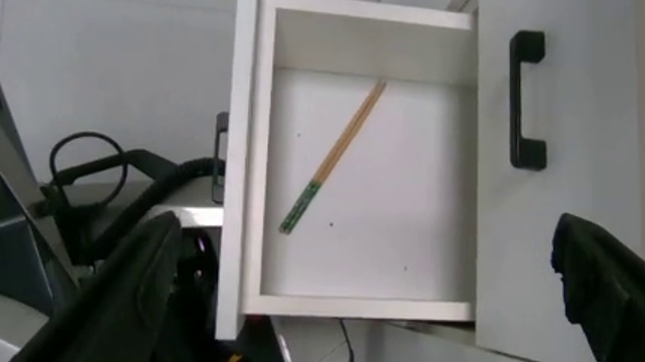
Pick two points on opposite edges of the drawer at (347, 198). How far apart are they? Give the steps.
Real size ~ 32.1 cm
Endpoints: (346, 316), (350, 0)
Size in the image = sqrt((350 - 346)**2 + (316 - 0)**2) = 316 px
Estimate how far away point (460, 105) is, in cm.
60.0
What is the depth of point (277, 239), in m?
0.600
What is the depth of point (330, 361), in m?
0.718
